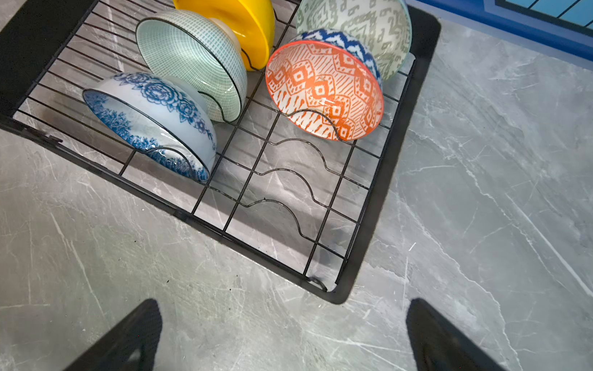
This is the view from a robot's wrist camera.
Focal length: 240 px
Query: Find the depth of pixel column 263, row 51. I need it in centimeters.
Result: 25.8 cm
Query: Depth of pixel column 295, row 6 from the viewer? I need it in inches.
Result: 12.2 in
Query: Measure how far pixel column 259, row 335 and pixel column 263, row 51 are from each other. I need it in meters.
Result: 0.279 m
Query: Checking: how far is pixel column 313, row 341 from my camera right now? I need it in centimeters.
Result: 25.6 cm
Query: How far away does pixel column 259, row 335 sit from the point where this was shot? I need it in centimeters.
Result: 25.5 cm
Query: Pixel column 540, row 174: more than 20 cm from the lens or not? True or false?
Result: true
